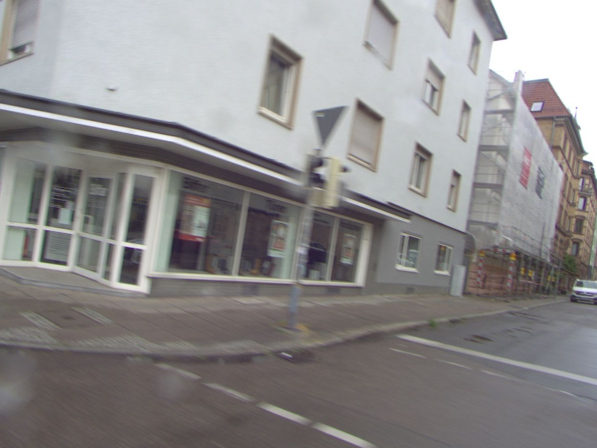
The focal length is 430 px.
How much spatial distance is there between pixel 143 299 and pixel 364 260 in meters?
8.23

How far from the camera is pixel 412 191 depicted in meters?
16.7

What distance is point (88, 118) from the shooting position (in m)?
6.46

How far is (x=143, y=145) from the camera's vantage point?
24.5ft

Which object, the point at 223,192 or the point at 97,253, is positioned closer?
the point at 223,192

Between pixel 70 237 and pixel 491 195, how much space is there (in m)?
21.5

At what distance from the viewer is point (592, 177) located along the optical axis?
71002mm

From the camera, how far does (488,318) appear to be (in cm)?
1514

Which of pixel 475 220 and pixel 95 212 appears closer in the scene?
pixel 95 212

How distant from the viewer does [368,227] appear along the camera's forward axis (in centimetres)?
1408

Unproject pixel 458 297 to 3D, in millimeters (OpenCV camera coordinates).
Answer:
(7120, 3191, 20014)

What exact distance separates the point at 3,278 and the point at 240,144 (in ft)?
17.0

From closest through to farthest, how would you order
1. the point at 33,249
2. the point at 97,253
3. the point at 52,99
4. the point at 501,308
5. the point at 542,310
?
the point at 52,99, the point at 97,253, the point at 33,249, the point at 501,308, the point at 542,310

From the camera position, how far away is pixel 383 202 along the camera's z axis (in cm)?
1497

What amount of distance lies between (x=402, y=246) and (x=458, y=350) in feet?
33.3

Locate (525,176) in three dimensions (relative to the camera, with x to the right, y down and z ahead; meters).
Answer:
(13.76, -2.76, 27.72)

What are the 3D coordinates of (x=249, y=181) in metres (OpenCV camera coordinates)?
(-1.08, -0.89, 9.49)

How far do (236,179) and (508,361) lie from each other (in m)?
6.17

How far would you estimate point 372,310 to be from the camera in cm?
1132

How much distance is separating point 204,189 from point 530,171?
85.1ft

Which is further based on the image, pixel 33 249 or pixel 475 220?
pixel 475 220

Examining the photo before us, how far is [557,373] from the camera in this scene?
301 inches

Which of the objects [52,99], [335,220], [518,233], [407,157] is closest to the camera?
[52,99]
